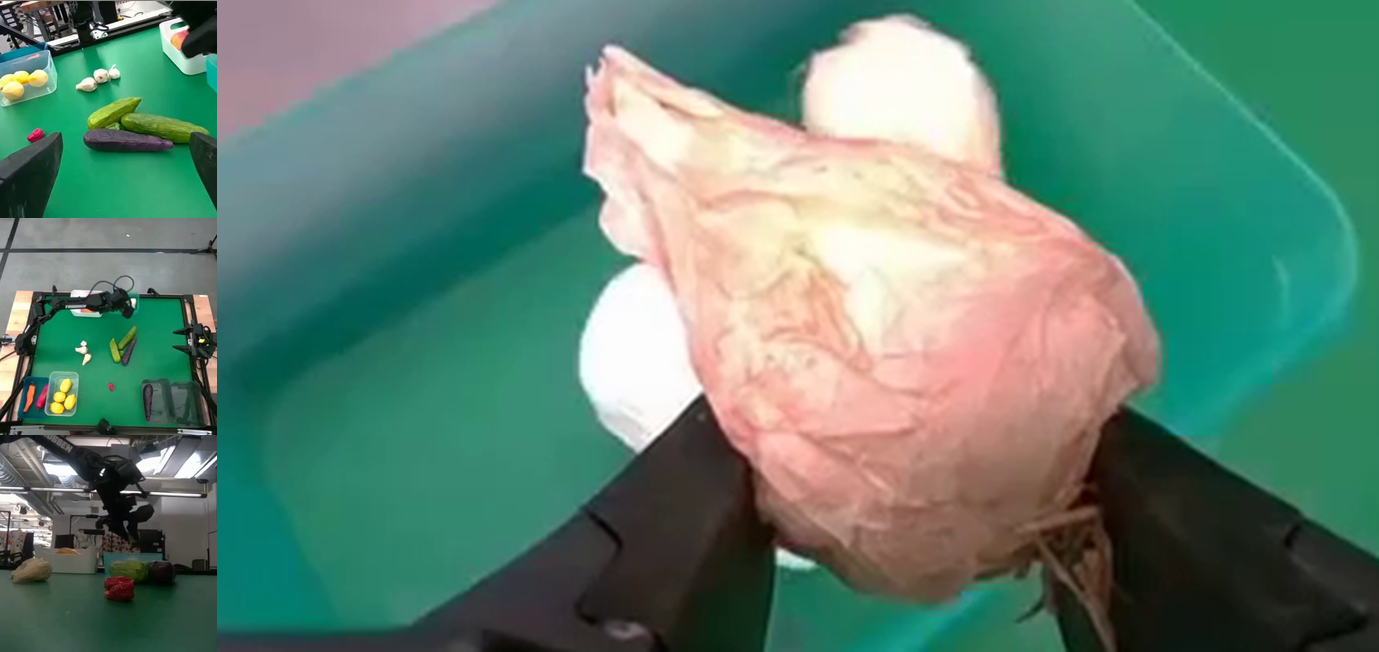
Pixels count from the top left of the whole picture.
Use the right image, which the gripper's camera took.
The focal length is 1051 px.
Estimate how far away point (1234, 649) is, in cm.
6.6
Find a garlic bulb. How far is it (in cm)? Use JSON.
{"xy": [885, 359], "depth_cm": 8.4}
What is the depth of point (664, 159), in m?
0.103
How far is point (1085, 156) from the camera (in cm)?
20.8
